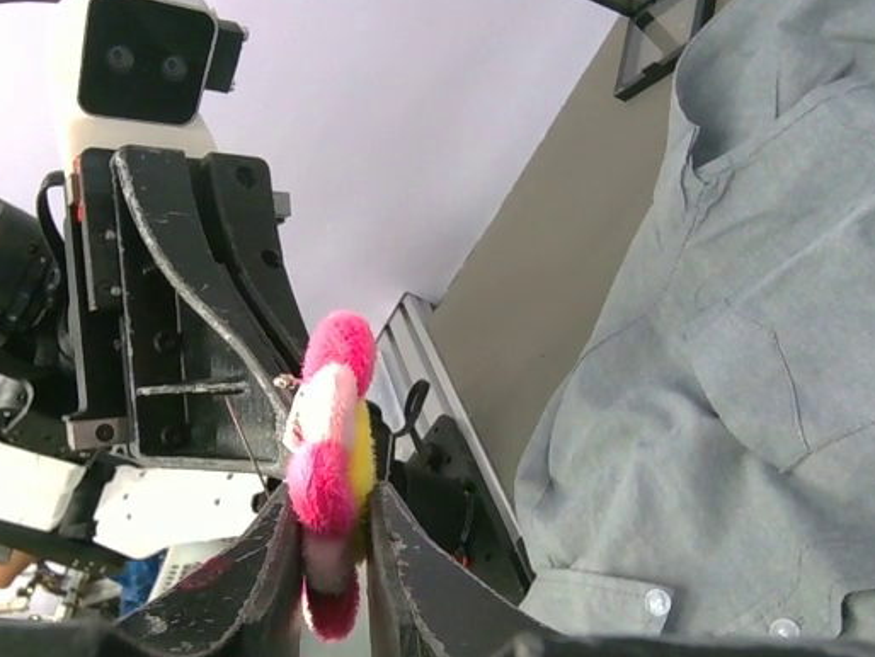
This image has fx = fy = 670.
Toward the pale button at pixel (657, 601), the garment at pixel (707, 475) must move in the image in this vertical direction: down.
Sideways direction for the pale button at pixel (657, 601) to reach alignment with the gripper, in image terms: left.
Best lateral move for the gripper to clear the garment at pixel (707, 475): left.
